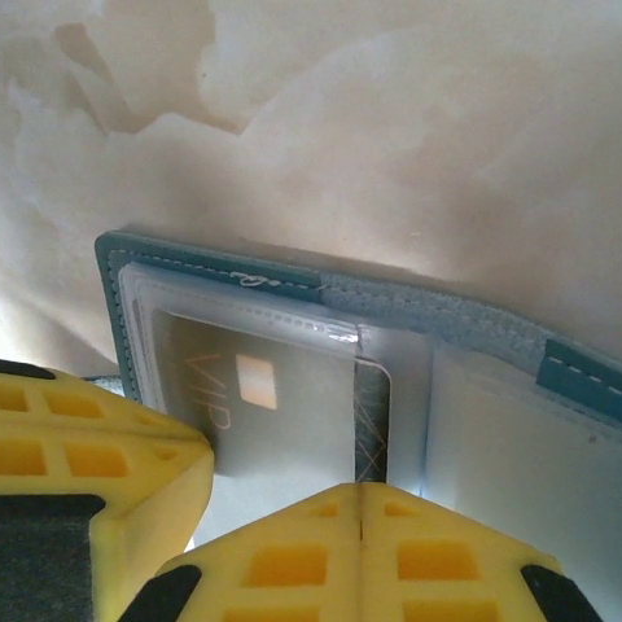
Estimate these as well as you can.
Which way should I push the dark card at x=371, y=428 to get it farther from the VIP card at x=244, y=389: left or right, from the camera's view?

right

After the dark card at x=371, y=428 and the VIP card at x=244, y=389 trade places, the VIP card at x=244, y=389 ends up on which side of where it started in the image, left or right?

right

